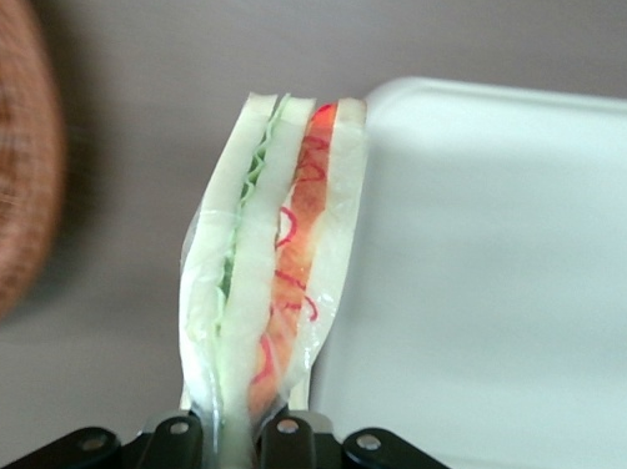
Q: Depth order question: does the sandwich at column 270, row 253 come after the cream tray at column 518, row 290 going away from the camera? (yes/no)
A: No
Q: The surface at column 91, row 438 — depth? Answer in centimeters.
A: Roughly 10.7 cm from the viewpoint.
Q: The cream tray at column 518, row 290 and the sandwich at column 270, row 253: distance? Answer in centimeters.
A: Estimated: 21.7 cm.
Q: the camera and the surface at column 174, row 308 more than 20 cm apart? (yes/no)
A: Yes
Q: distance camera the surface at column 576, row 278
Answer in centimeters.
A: About 29.8 cm.
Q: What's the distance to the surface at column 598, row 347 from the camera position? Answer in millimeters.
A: It's about 311 mm away.
